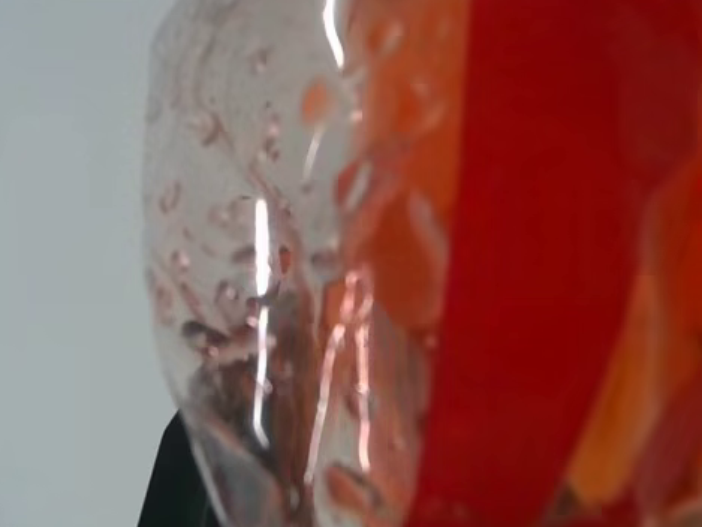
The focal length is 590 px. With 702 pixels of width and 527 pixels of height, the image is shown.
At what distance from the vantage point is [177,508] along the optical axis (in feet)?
0.217

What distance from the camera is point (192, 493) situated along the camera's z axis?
0.065 m

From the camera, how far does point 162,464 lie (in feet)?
0.229

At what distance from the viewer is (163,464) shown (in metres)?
0.070

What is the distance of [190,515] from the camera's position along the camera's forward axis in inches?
2.55
